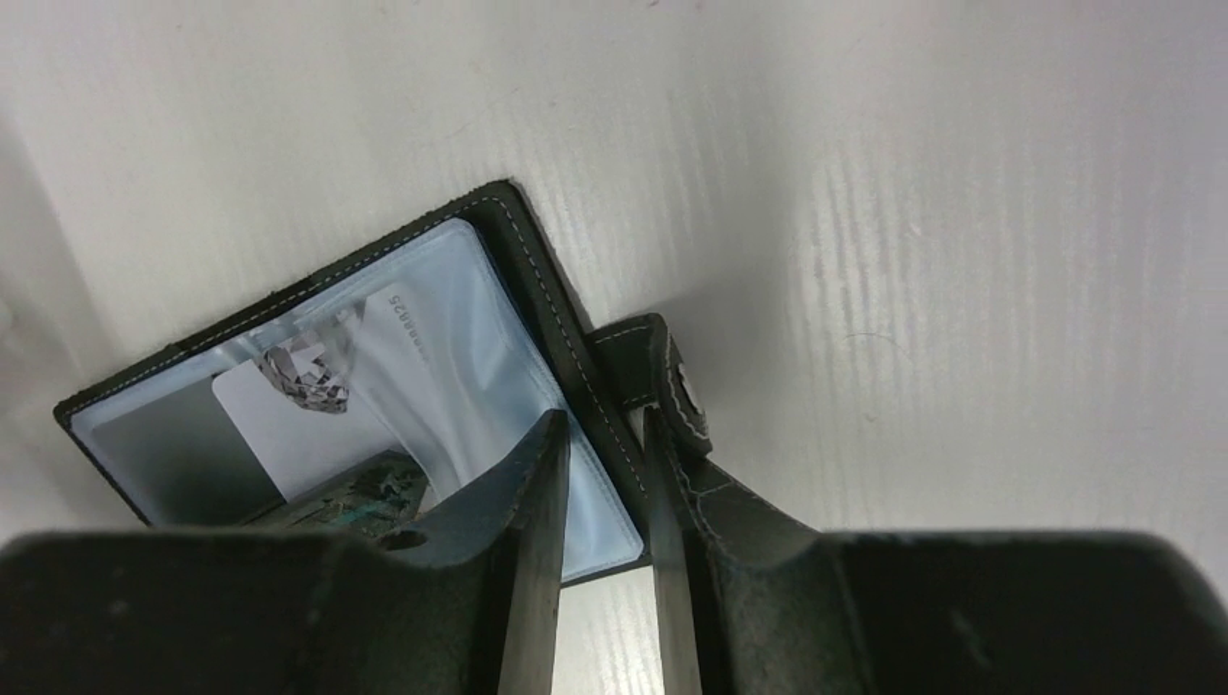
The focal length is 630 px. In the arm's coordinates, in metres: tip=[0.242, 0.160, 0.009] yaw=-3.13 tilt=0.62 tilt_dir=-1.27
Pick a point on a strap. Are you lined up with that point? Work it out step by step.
Strap: pixel (633, 346)
Spot straight below the gripper: (604, 420)
Gap right in the picture: about 0.007 m
Gap up in the picture: about 0.018 m
Picture right, in the arm's axes = (cos(yaw), sin(yaw)) = (cos(-3.13), sin(-3.13)) = (-1.000, -0.012)
Picture up, in the arm's axes = (-sin(yaw), cos(yaw)) = (0.012, -1.000)
Move = gap right * picture right + gap up * picture up = 0.007 * (-1.000, -0.012) + 0.018 * (0.012, -1.000) = (-0.007, -0.018) m
New position = tip + move = (0.242, 0.160) + (-0.007, -0.018) = (0.235, 0.142) m
Length of the move = sqrt((-0.007)^2 + (-0.018)^2) = 0.019 m
Lined up (within 0.02 m)? 0.019 < 0.02, so yes
